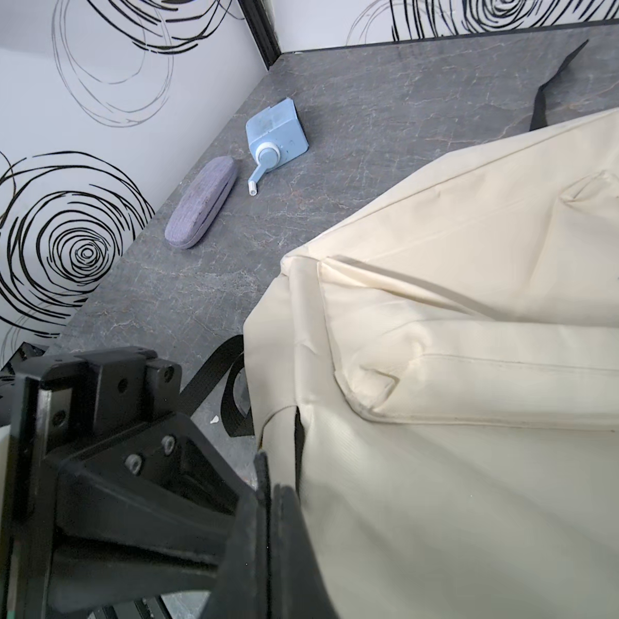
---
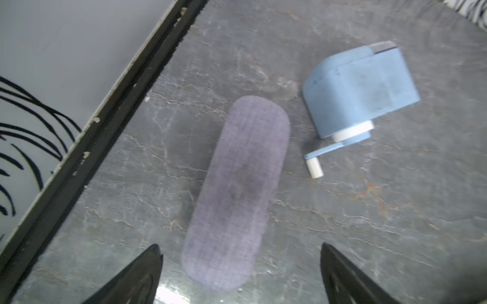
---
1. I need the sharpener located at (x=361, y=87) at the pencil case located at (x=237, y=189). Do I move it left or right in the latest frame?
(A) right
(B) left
(B) left
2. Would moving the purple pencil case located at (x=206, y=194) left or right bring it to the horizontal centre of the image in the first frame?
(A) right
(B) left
(A) right
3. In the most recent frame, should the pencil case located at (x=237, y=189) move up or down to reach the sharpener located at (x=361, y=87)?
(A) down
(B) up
(B) up
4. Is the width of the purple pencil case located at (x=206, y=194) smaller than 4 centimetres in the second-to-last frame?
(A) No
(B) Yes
(A) No
